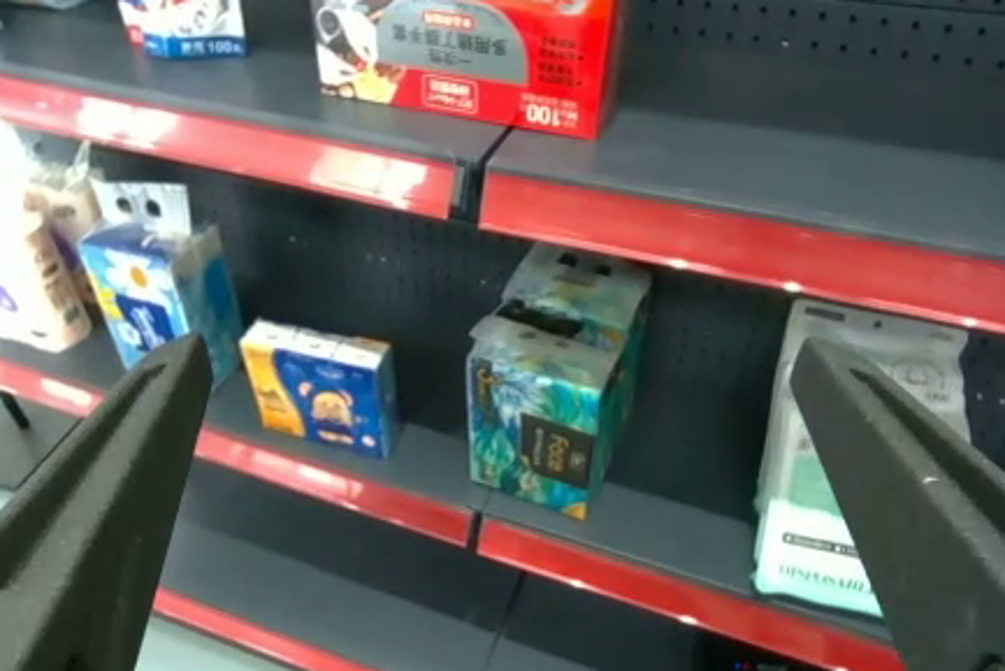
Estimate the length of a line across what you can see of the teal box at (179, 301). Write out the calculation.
Physical span ≈ 15.1 cm
Opposite edges: (107, 322), (232, 287)
Apparent span = sqrt((232 - 107)^2 + (322 - 287)^2) = 130 px
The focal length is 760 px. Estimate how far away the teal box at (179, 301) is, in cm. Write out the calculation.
Depth = focal length * physical span / apparent span = 760 * 15.1 / 130 = 88.3 cm
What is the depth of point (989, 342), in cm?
77.3
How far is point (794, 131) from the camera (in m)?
0.573
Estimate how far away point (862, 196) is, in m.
0.494
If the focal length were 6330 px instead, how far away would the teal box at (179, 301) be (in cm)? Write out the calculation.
Depth = focal length * physical span / apparent span = 6330 * 15.1 / 130 = 735.3 cm
